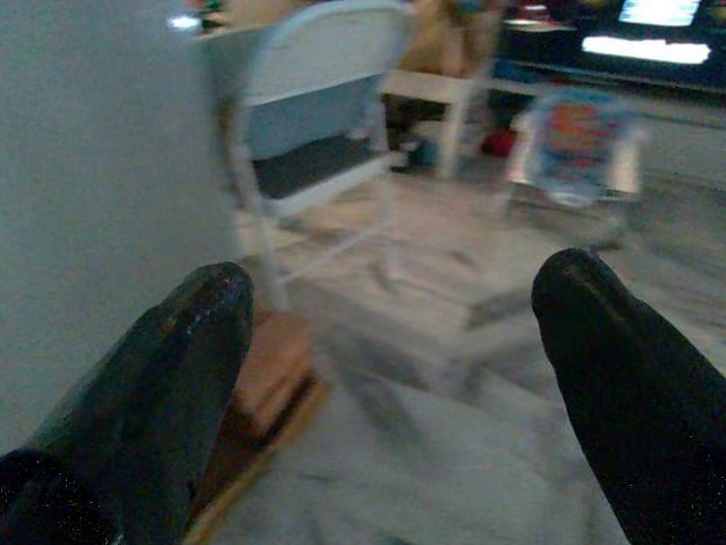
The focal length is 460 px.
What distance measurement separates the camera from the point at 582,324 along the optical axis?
85 millimetres

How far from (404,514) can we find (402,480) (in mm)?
58

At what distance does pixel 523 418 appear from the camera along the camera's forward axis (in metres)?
0.971

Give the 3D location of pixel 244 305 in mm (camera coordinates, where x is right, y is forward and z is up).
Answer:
(-25, 98, -8)

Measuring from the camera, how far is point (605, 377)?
7.6cm

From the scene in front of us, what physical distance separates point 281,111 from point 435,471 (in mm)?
762

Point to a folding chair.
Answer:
[317,126]

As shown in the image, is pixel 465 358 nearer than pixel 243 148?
No

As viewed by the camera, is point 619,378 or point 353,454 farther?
point 353,454

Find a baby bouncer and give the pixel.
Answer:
(579, 142)

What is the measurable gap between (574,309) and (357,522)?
33.73 inches

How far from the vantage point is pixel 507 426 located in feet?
3.134

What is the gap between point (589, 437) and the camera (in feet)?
0.267

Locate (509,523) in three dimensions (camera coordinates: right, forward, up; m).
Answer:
(0.263, 0.821, -0.457)

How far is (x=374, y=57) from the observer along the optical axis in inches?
37.48

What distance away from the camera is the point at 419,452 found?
90.5 centimetres

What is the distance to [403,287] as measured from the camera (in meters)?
1.296

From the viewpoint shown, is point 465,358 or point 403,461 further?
point 465,358

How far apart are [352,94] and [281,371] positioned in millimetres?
615
